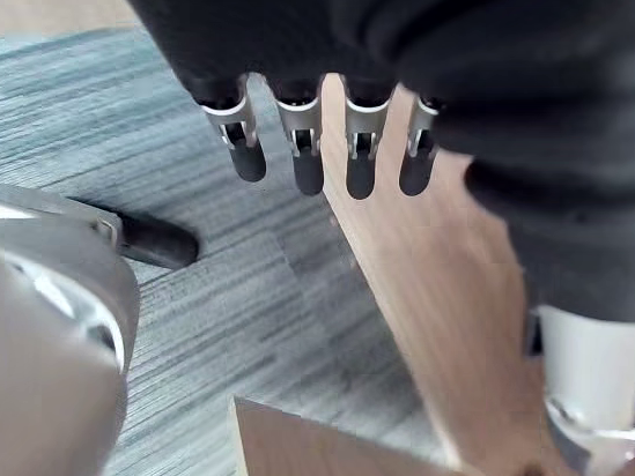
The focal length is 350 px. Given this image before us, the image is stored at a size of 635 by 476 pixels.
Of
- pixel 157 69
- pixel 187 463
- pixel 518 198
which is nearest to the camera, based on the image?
pixel 518 198

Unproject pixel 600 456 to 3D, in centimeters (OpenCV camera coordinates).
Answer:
(5.6, 4.4, 6.3)

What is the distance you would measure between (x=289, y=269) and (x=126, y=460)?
0.354 metres

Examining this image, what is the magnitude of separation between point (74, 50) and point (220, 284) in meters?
0.413

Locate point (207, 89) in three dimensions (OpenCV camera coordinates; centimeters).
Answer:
(-2.8, -3.9, 9.7)

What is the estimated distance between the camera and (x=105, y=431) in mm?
219

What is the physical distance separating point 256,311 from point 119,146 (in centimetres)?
32.6

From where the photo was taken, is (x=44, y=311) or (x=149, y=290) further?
(x=149, y=290)

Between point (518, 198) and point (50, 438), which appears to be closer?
point (518, 198)

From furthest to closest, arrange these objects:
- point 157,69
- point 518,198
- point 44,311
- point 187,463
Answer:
point 157,69 > point 187,463 > point 44,311 > point 518,198

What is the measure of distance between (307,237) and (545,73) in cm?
58.2

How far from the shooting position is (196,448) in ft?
1.718

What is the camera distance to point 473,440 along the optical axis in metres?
0.590

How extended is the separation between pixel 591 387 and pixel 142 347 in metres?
0.577

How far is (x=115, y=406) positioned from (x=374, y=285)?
18.14 inches

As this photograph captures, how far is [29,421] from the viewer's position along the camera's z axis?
180mm

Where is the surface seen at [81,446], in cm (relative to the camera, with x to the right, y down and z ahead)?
(-12.9, 11.5, 19.9)

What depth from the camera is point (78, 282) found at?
23.3cm

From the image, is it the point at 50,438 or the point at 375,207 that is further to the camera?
the point at 375,207

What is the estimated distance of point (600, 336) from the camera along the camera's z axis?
0.047 meters

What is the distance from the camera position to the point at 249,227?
597 mm

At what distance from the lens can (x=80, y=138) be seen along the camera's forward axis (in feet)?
1.824

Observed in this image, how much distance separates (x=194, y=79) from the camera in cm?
8.7
